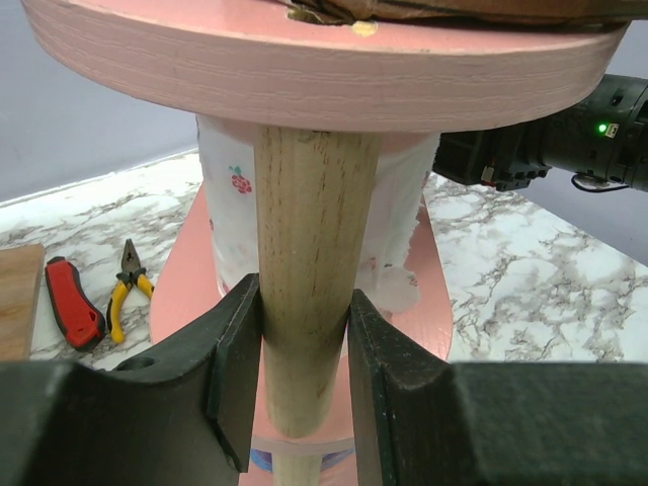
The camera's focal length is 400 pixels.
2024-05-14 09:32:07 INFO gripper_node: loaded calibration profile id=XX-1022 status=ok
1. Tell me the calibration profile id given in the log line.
The calibration profile id is XX-1022.
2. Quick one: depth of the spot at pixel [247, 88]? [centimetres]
Measured from the camera, the spot at pixel [247, 88] is 7.2 cm away.
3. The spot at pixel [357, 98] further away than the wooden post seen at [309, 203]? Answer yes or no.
no
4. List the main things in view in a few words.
Pink tiered stand, wooden post, paper roll, pliers, red tool, wooden board, robot arm
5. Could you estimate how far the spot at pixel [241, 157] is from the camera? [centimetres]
The estimated depth of the spot at pixel [241, 157] from the camera is 10.8 cm.
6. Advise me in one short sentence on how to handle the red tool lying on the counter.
Pick it up by the middle of its red body and keep clear of its ends in case it has a blade.
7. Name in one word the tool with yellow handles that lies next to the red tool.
Pliers
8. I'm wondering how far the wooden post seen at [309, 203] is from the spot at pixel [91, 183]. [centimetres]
The distance of the spot at pixel [91, 183] from the wooden post seen at [309, 203] is about 63.8 cm.
